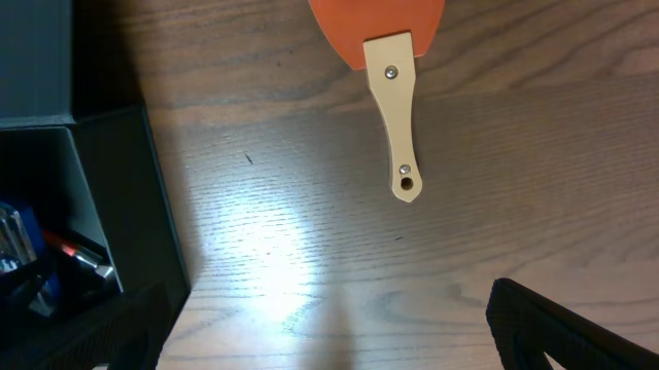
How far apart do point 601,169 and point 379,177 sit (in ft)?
0.632

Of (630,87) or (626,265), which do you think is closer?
(630,87)

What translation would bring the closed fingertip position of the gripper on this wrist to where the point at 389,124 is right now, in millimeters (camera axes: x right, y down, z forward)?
(48, -79, 157)

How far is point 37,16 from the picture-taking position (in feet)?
0.607

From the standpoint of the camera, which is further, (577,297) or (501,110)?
(577,297)

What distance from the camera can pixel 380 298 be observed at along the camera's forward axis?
328 mm

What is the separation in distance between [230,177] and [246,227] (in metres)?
0.049

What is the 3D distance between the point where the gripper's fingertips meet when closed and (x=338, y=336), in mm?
279

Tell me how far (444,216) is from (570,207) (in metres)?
0.115

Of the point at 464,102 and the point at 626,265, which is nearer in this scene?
the point at 464,102

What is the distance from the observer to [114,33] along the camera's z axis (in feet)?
0.789

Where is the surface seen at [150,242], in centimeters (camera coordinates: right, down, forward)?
(-13.9, 4.6, 26.4)

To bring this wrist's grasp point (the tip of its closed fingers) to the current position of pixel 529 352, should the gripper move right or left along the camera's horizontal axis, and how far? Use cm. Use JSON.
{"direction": "right", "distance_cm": 5.0}

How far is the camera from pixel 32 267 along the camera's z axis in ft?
0.788

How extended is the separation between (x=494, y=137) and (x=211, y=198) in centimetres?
24.3

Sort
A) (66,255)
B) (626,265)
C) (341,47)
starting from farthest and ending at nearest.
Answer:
(626,265) → (66,255) → (341,47)

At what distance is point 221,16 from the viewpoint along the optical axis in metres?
0.238

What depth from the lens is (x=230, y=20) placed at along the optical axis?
0.785 ft

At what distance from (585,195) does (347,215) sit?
0.212m

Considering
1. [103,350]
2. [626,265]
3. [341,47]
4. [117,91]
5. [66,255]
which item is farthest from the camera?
[626,265]

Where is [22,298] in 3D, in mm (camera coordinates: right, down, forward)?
(-213, 80, 231)

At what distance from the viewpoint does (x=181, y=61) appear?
24.8 centimetres

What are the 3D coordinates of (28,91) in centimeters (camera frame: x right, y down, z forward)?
(-16.4, -5.0, 18.2)

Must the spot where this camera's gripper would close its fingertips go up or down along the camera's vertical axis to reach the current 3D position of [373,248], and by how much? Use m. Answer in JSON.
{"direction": "down", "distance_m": 0.025}

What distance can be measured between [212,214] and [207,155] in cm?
5.3

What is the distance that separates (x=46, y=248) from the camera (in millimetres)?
266

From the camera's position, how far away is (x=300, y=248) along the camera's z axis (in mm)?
307
